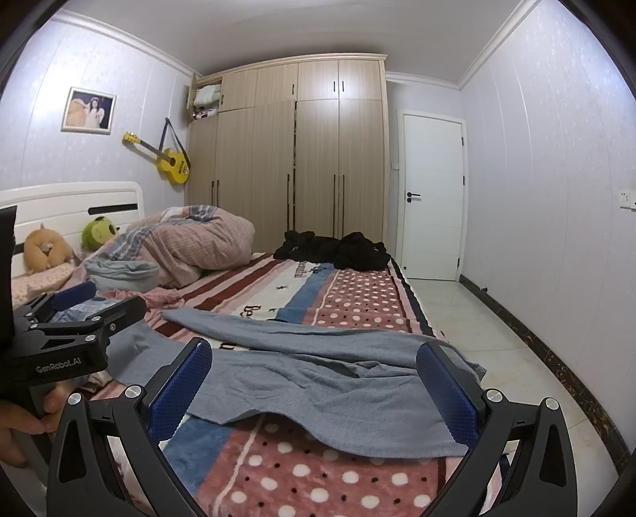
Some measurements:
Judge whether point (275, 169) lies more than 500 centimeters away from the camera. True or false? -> false
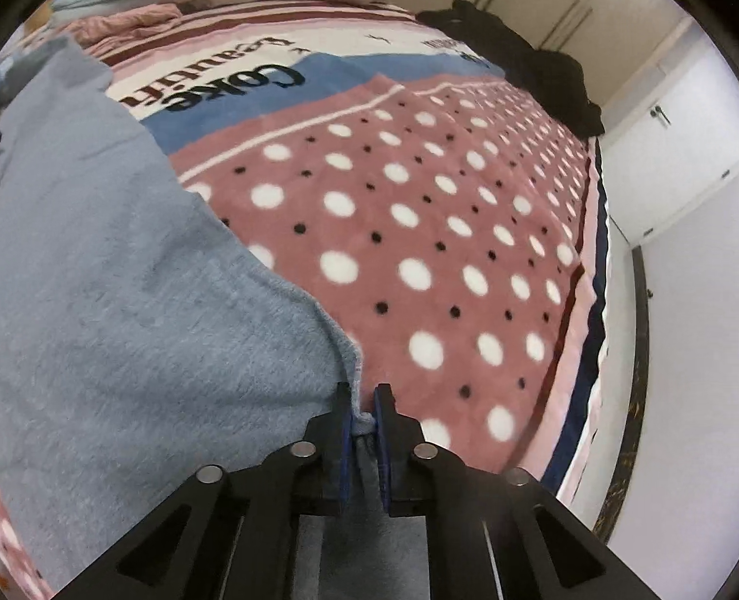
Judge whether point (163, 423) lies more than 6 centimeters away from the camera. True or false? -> true
